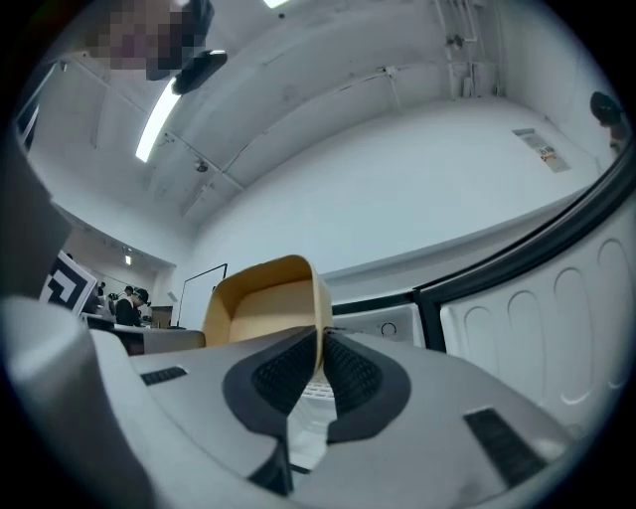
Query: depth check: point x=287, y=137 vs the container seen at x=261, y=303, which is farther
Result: That's point x=287, y=137.
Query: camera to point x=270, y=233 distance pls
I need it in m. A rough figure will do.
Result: I'd say 1.31m.
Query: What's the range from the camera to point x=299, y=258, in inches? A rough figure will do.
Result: Depth: 6in.
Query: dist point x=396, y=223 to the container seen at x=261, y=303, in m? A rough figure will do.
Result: Approximately 0.85m.
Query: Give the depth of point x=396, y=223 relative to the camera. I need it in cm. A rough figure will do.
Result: Close to 80cm.
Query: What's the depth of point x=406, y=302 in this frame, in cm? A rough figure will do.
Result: It's 25cm away.
